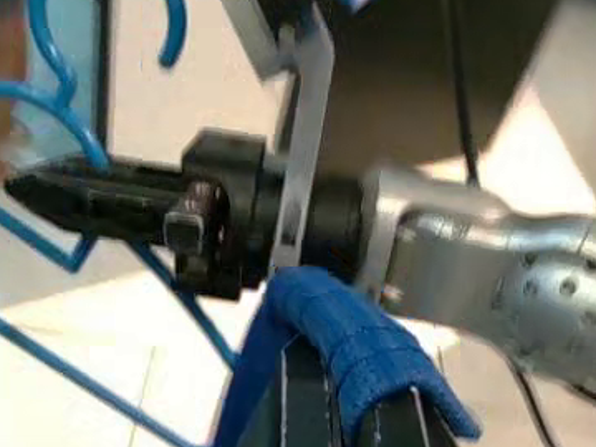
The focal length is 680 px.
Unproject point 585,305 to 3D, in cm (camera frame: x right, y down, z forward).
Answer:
(8.6, 2.5, 20.3)

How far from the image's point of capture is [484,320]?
225mm

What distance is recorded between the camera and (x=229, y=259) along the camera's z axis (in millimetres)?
228

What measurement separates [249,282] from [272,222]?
0.02 meters

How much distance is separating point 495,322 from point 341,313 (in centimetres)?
14.9

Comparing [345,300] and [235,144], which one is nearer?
[345,300]

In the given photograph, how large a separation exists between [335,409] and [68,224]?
6.78 inches

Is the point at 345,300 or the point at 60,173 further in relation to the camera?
the point at 60,173

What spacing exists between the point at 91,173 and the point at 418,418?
173 millimetres

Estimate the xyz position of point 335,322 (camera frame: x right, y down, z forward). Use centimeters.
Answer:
(0.5, 1.3, 8.7)

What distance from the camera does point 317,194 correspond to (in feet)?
0.76

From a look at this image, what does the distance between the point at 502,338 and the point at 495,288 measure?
0.02 meters

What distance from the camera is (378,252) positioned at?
0.23 m

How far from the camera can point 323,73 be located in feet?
0.71

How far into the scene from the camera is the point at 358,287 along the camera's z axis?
23.1cm

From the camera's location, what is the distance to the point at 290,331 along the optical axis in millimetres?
101

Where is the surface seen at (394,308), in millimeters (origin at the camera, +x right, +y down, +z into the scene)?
(34, 30, 234)

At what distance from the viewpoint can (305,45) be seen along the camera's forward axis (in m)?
0.21

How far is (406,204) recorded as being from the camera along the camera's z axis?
22.4 cm

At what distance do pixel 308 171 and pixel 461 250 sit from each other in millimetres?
56
